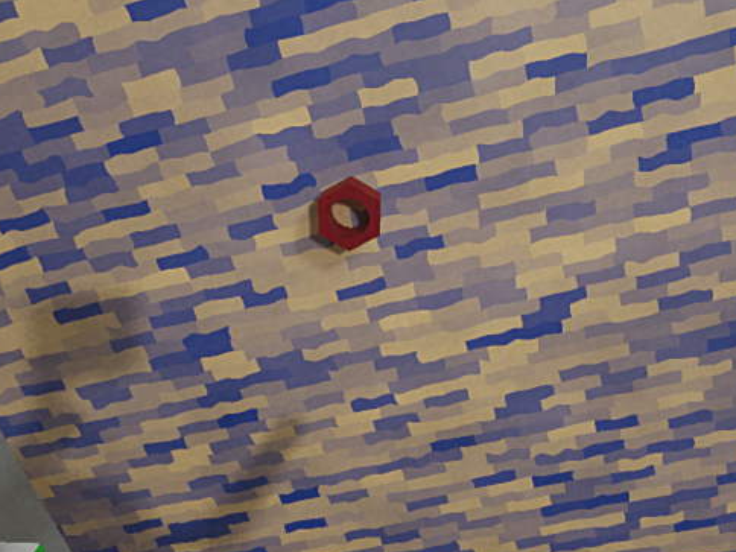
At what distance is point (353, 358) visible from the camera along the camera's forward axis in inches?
14.10

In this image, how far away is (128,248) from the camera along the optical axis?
13.26 inches

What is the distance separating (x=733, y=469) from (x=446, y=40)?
1.054 feet

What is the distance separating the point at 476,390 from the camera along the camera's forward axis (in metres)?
0.363

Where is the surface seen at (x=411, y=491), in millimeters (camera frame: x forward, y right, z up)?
(395, 29, -143)

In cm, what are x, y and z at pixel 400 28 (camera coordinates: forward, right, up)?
(28.6, 1.6, 12.1)

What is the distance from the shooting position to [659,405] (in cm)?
36.2

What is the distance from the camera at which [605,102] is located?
29.6cm

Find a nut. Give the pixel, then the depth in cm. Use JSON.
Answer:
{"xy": [342, 231], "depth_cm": 31.7}

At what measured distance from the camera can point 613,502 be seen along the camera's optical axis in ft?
1.286

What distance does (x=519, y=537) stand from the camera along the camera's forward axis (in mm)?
407

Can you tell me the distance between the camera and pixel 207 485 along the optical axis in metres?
0.400
